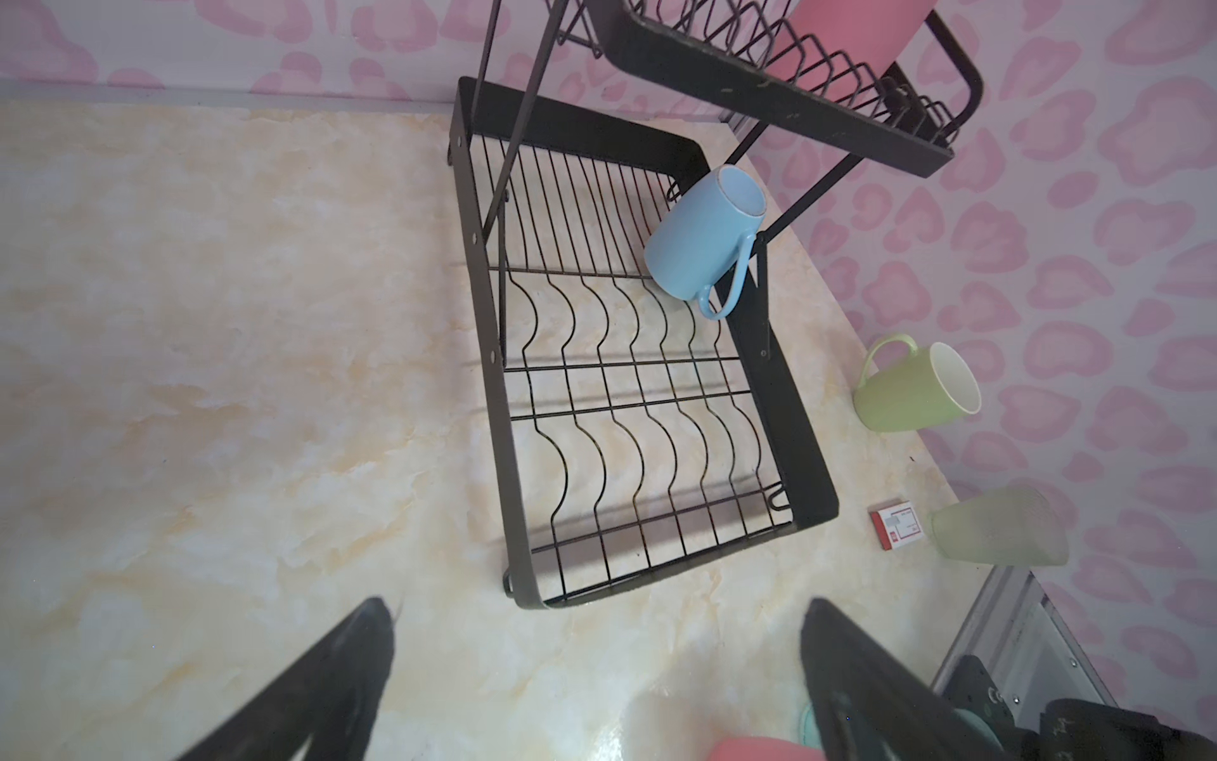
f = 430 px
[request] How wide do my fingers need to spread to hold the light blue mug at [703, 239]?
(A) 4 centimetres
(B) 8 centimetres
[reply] (B)
